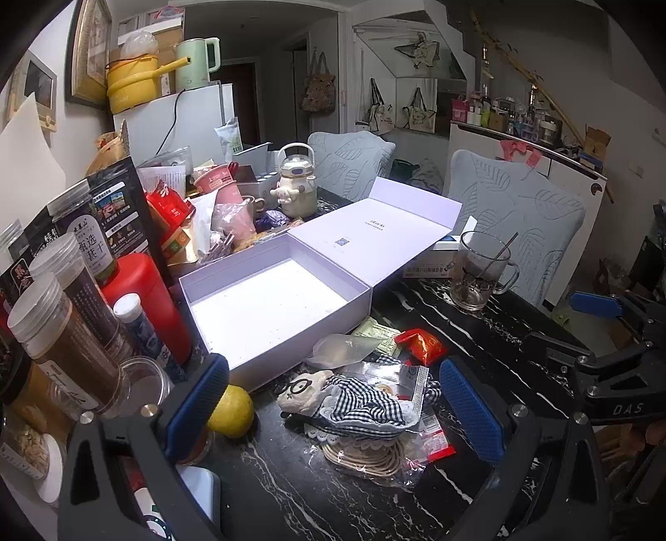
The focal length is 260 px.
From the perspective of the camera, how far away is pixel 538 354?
0.381ft

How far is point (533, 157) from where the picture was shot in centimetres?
103.8

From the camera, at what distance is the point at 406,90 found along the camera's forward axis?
193.8cm

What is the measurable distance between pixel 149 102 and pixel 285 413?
110.4cm

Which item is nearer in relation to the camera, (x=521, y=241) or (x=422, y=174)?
(x=521, y=241)

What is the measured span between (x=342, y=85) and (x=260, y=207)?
1.74 metres

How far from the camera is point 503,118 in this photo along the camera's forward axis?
115.9 cm

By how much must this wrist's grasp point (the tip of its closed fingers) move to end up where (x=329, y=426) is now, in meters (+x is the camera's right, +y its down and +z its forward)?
(-0.002, 0.097, 0.074)

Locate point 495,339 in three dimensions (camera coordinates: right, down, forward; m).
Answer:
(0.255, 0.091, 0.331)

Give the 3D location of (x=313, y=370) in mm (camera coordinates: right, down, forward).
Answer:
(-24, 113, 311)

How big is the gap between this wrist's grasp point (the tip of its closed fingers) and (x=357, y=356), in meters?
0.15

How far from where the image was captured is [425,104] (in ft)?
6.86

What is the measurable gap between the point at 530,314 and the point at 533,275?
268 millimetres

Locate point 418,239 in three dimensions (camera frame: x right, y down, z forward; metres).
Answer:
(0.149, -0.072, 0.421)

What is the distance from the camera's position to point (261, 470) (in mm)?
207

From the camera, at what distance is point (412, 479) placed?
190mm

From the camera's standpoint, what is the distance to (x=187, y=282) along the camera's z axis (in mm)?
386

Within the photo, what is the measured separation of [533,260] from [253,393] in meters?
0.72

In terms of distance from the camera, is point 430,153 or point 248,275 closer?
point 248,275

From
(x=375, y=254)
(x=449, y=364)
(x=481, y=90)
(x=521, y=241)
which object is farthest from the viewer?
(x=481, y=90)

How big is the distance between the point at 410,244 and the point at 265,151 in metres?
0.58

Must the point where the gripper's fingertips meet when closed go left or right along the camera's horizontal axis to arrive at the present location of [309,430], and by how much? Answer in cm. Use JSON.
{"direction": "left", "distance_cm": 2.4}

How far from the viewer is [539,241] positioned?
20.54 inches

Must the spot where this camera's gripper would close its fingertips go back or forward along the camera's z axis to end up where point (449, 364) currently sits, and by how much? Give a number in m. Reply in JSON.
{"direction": "back", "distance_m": 0.030}

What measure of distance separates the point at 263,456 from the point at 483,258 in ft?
1.23

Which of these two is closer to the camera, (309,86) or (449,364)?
(449,364)

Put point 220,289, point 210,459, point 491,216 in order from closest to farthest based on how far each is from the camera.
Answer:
point 210,459, point 220,289, point 491,216
